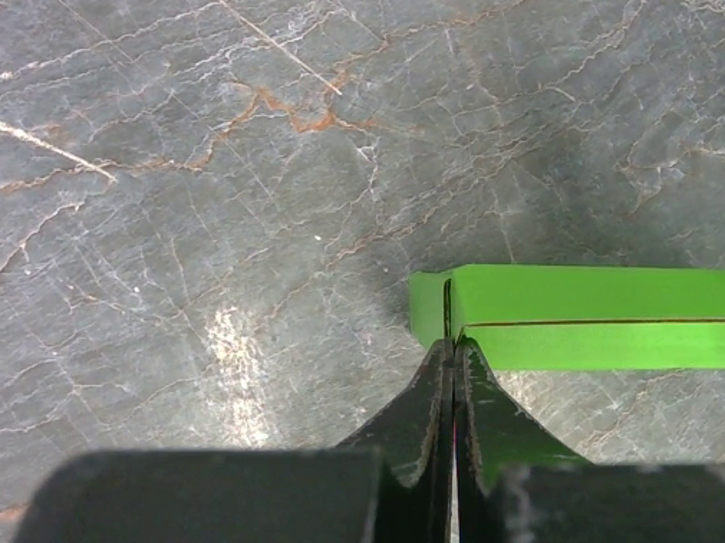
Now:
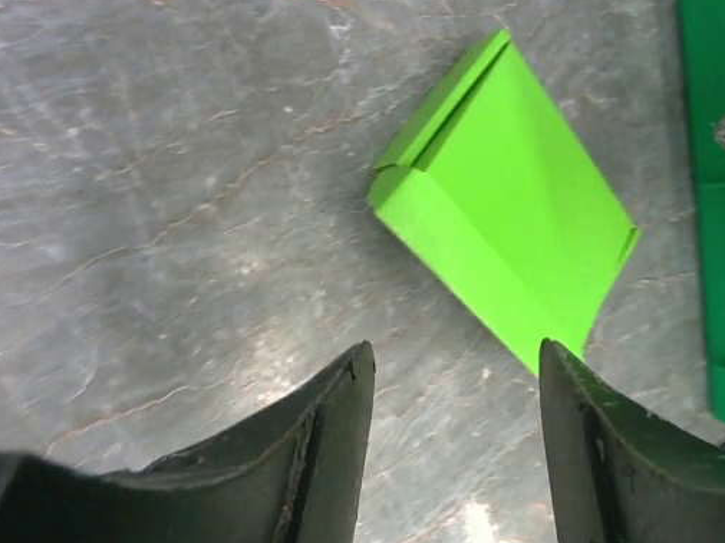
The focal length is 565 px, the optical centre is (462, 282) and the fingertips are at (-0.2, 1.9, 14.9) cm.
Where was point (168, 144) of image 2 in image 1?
[211, 288]
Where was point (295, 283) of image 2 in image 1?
[334, 402]
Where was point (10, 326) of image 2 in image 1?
[99, 450]
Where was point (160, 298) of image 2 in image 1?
[210, 422]
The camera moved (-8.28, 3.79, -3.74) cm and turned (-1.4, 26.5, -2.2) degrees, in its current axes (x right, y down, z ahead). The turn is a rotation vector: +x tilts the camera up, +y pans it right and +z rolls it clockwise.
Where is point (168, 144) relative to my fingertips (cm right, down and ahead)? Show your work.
Same point in image 1: (211, 288)
Lens distortion: small
Corrected for the turn = (211, 288) rotated by (1.4, -26.5, 2.2) degrees = (-222, 253)
Disparity in x = -222 - 168 = -390 px
Pixels from centre = -222 - 462 = -684 px
Depth = (focal length * move right - pixels from centre * move ahead) / disparity = (565 * (-8.28) - (-684) * (-3.74)) / (-390) = (-4678.2 - 2558.16) / (-390) = -7236.36 / (-390) = 18.6 cm
Right of the camera = (x - centre x) * depth / focal length = (168 - 462) * 18.6 / 565 = -9.7 cm
Down from the camera = (y - centre y) * depth / focal length = (144 - 282) * 18.6 / 565 = -4.5 cm
Offset = (right, down, depth) - fingertips = (-9.7, -4.5, 18.6) - (-0.2, 1.9, 14.9) = (-9.5, -6.4, 3.7) cm
Between the fingers? no
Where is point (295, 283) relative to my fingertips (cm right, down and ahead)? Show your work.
Same point in image 1: (334, 402)
Lens distortion: small
Corrected for the turn = (334, 402) rotated by (1.4, -26.5, 2.2) degrees = (-4, 405)
Disparity in x = -4 - 295 = -299 px
Pixels from centre = -4 - 462 = -466 px
Depth = (focal length * move right - pixels from centre * move ahead) / disparity = (565 * (-8.28) - (-466) * (-3.74)) / (-299) = (-4678.2 - 1742.84) / (-299) = -6421.04 / (-299) = 21.5 cm
Right of the camera = (x - centre x) * depth / focal length = (295 - 462) * 21.5 / 565 = -6.4 cm
Down from the camera = (y - centre y) * depth / focal length = (283 - 282) * 21.5 / 565 = 0.0 cm
Offset = (right, down, depth) - fingertips = (-6.4, 0.0, 21.5) - (-0.2, 1.9, 14.9) = (-6.2, -1.9, 6.6) cm
Between the fingers? no
